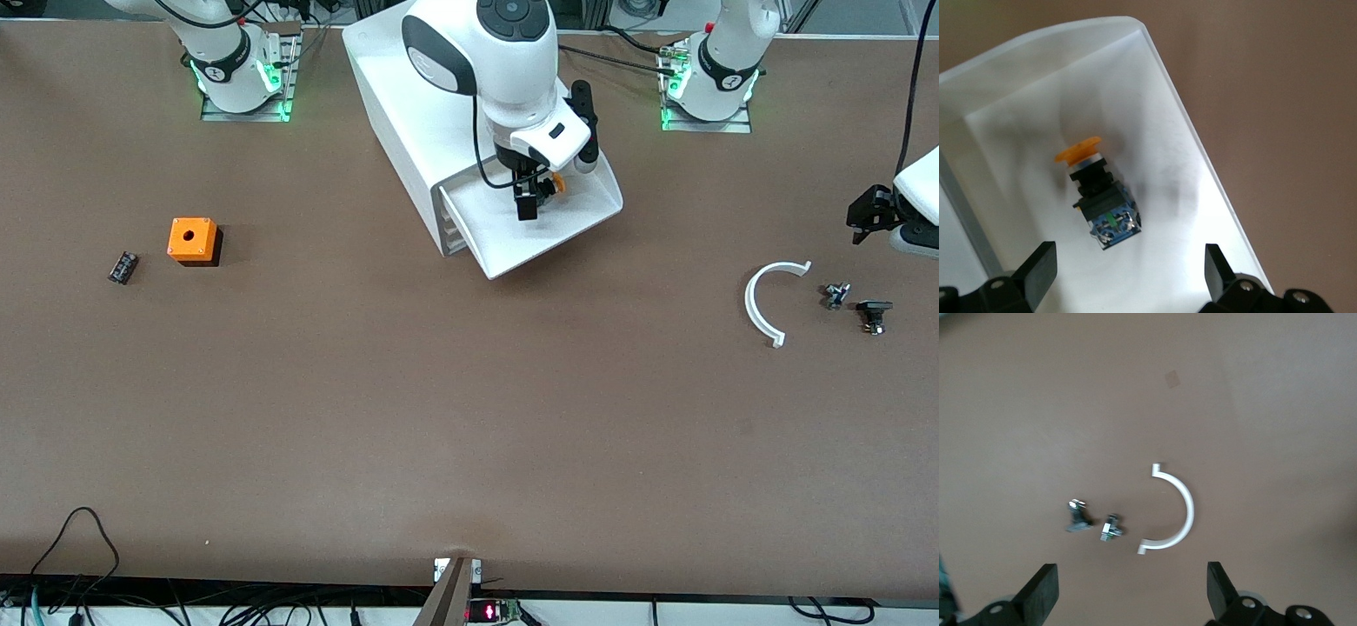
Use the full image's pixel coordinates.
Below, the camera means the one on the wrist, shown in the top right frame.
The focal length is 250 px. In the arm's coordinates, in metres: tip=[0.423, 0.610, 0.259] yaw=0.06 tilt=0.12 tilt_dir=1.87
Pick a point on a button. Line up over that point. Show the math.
Button: at (1096, 193)
Where the gripper would land: (1135, 237)
Error right in the image ≈ -0.029 m
Error up in the image ≈ 0.033 m
Image right, in the arm's axes = (cos(yaw), sin(yaw)) = (cos(0.06), sin(0.06)) = (0.998, 0.060)
Image up, in the arm's axes = (-sin(yaw), cos(yaw)) = (-0.060, 0.998)
Move = error right × image right + error up × image up = -0.029 × (0.998, 0.060) + 0.033 × (-0.060, 0.998) = (-0.031, 0.031) m
Target = tip + move = (0.423, 0.610) + (-0.031, 0.031) = (0.392, 0.641) m
Length of the move = √((-0.031)² + 0.031²) = 0.044 m
Already lined up (within 0.02 m)? 0.044 ≥ 0.02, so no
